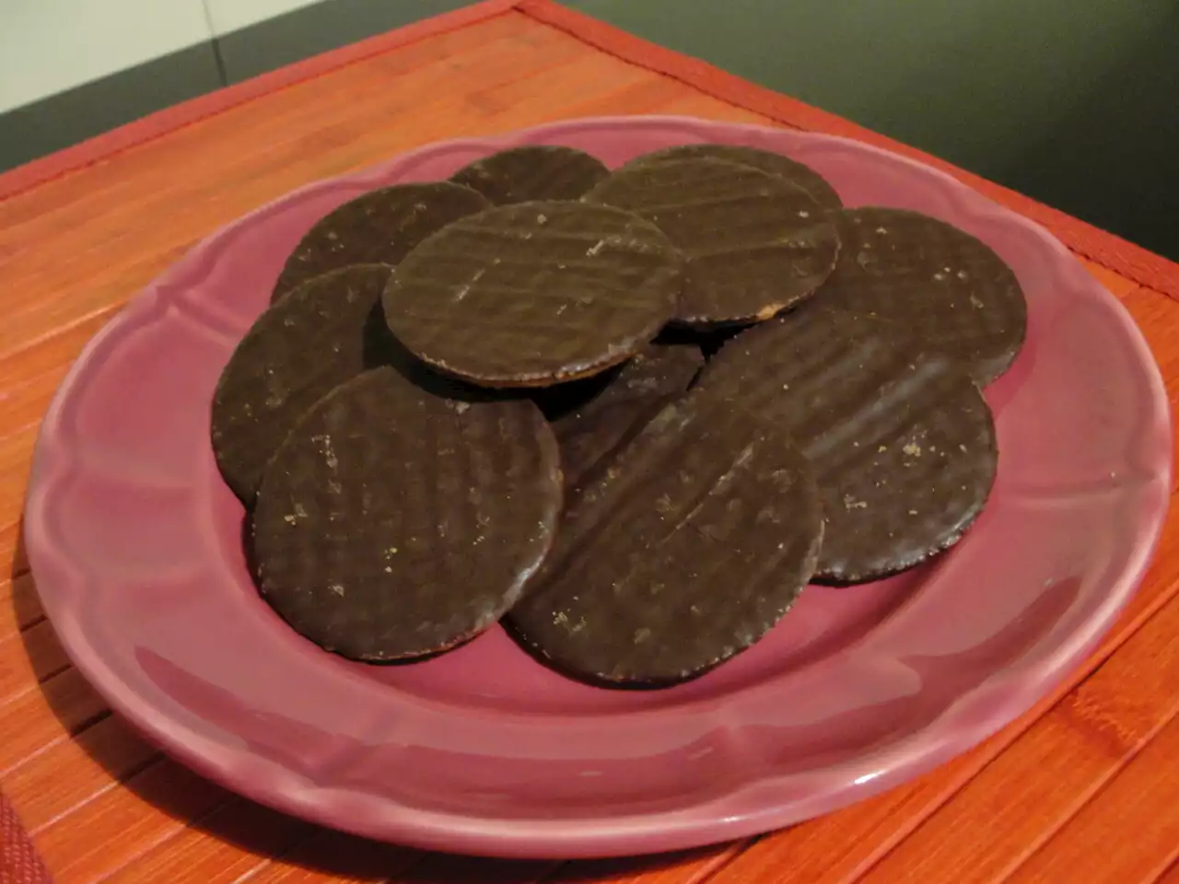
the chocolate covered biscuit at <676, 550> size along longest axis = 7 cm
the stack of biscuits major axis length = 17 cm
the chocolate covered biscuit at <676, 550> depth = 31 cm
